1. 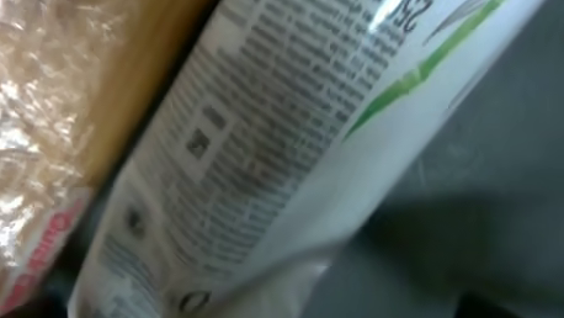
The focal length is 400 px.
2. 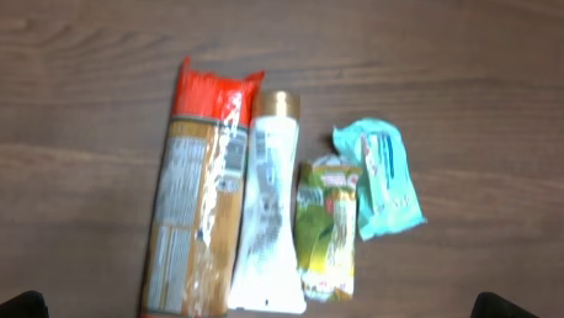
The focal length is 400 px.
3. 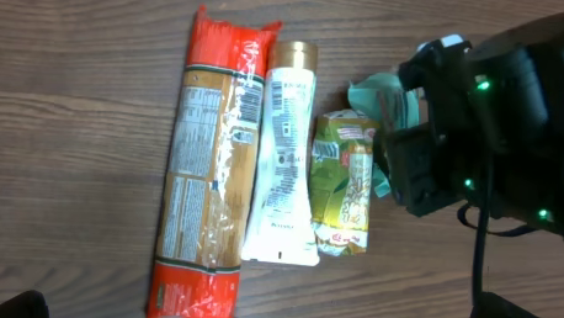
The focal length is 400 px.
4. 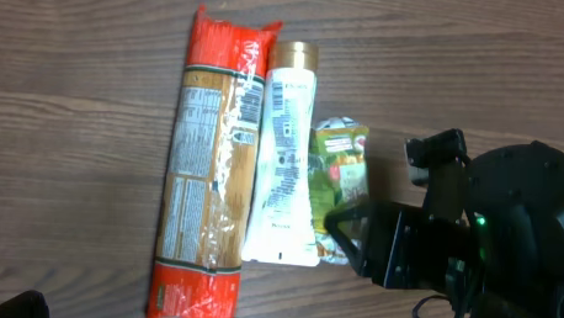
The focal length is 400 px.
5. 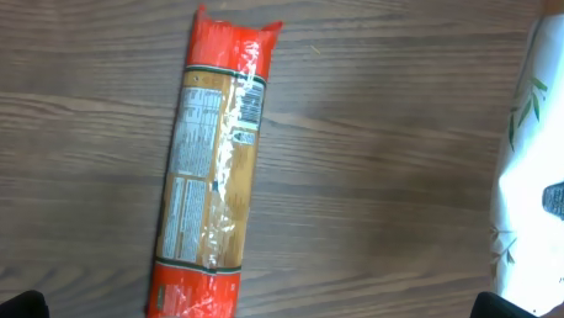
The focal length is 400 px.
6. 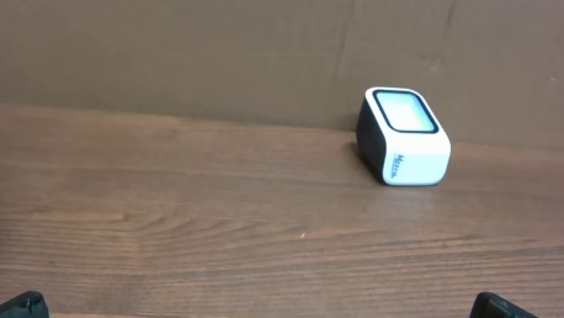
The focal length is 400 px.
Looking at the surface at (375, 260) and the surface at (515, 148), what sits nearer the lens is the surface at (375, 260).
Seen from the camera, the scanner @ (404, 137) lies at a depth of 49.6 centimeters.
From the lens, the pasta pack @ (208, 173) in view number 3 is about 35.9 centimeters away.
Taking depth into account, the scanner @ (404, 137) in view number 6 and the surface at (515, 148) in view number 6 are 30.1 centimeters apart.
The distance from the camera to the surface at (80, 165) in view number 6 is 44.5 centimeters.
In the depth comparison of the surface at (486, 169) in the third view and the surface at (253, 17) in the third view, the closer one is the surface at (486, 169) in the third view.
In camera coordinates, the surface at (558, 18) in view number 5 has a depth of 21.2 centimeters.
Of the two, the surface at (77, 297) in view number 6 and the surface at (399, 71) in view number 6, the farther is the surface at (399, 71) in view number 6.
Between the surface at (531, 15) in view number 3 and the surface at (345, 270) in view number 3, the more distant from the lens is the surface at (531, 15) in view number 3.
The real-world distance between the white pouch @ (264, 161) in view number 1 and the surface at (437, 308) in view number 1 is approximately 7.2 centimeters.
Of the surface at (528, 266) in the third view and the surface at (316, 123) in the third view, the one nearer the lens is the surface at (316, 123) in the third view.
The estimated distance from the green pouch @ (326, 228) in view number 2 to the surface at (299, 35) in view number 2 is 21.3 centimeters.
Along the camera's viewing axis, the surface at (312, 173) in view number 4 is 38.0 centimeters out.
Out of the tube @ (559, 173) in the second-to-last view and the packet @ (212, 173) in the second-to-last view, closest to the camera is the tube.
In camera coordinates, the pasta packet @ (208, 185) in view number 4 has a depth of 35.6 centimeters.
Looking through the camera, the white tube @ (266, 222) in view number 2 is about 37.7 centimeters away.
